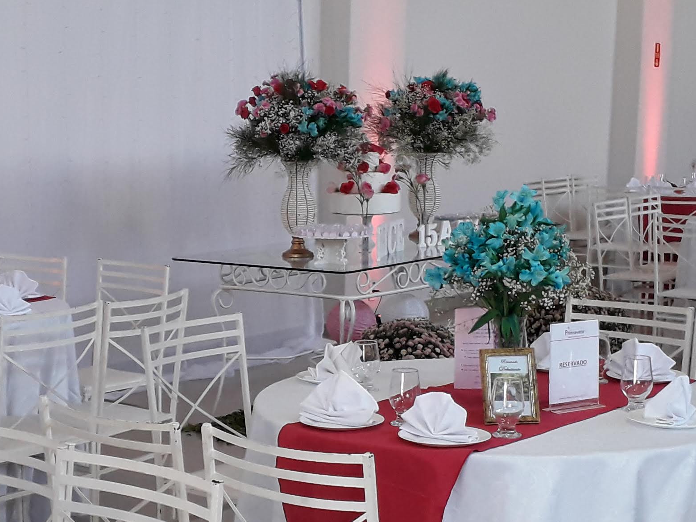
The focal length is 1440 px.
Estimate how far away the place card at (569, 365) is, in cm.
355.8
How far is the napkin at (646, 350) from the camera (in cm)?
379.8
